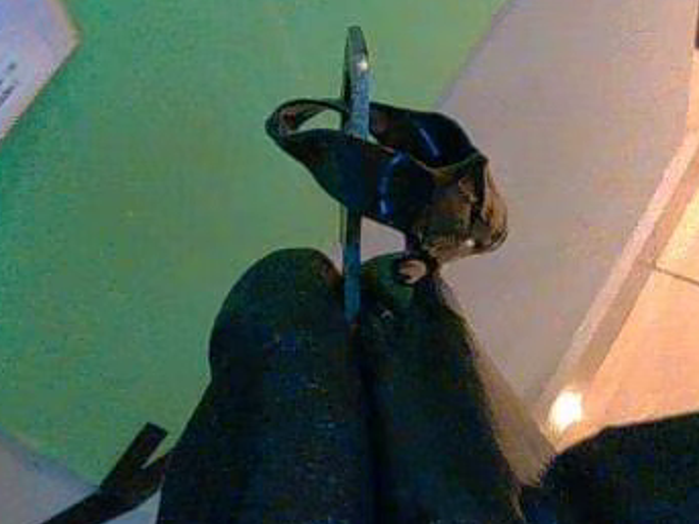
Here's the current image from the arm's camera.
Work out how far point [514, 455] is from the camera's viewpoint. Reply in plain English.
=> 0.069 metres from the camera.
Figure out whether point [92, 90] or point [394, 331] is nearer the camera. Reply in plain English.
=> That would be point [394, 331].
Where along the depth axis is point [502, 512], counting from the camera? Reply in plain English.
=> Looks like 0.063 metres.
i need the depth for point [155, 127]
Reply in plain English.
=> I'd say 0.272 metres.
